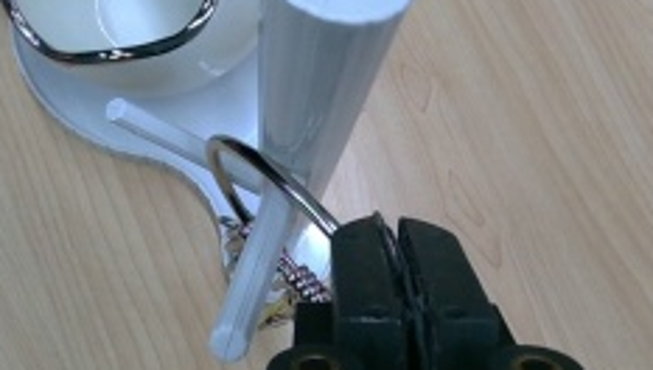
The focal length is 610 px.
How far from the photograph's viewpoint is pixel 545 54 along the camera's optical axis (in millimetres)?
376

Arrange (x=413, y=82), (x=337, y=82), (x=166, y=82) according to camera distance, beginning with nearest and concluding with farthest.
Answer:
(x=337, y=82)
(x=166, y=82)
(x=413, y=82)

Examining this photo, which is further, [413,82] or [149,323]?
[413,82]

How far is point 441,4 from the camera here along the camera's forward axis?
377 mm

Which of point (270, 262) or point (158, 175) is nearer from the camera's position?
point (270, 262)

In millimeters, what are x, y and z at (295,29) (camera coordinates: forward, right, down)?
(80, -4, -20)

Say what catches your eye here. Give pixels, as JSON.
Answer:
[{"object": "wire key ring", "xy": [273, 180]}]

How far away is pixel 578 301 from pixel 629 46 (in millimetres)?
166

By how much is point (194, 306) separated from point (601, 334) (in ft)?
0.738

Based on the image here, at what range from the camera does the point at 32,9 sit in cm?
28.8

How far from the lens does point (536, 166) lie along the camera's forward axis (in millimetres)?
356

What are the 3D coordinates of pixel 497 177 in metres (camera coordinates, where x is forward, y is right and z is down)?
(0.352, 0.099, -0.004)

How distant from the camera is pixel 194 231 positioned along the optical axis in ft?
1.068

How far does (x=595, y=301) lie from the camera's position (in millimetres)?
339

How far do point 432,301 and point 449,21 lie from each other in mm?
320

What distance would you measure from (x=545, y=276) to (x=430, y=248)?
0.267 meters

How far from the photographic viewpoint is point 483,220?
344 mm

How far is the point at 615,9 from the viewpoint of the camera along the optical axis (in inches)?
15.37
